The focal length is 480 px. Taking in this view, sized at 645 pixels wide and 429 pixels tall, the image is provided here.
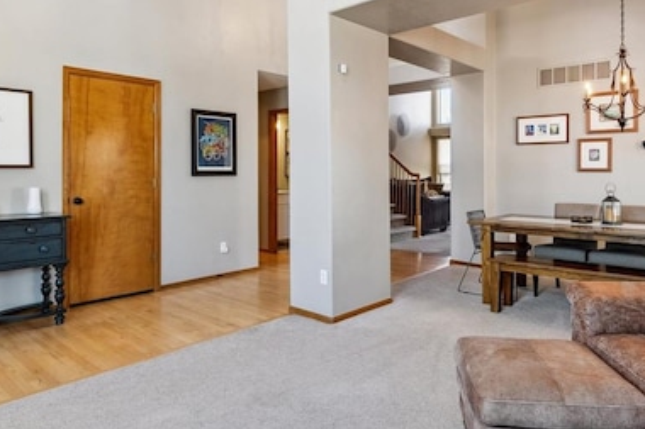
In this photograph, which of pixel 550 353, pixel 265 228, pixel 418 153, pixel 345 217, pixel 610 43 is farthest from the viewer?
pixel 418 153

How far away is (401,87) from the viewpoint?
25.2 feet

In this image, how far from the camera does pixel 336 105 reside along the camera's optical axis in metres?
3.88

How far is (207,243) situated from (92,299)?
131 cm

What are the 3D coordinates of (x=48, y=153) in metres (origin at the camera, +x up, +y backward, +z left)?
(0.55, -4.30, 2.39)

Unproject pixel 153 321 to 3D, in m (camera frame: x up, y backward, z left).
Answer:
(-0.88, -4.15, 1.40)

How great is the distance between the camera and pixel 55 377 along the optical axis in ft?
10.0

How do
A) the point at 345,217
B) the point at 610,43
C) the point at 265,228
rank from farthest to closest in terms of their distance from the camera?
the point at 265,228 → the point at 610,43 → the point at 345,217

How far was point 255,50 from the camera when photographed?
19.2 feet

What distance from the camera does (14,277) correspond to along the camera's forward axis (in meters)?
4.21

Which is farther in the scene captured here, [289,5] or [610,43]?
[610,43]

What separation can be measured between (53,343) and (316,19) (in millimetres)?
3191

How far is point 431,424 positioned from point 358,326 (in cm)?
153

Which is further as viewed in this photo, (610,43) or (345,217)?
(610,43)

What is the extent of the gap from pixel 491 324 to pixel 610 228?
128cm

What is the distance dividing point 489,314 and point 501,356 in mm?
2230

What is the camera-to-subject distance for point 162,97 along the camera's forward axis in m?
5.02

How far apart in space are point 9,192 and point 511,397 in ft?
13.5

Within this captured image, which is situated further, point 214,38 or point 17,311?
point 214,38

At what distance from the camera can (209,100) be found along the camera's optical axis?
544 centimetres

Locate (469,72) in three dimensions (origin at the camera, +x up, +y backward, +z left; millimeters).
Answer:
(1893, -6096, -1948)

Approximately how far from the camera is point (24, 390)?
9.45 feet

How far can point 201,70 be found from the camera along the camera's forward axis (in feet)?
17.5
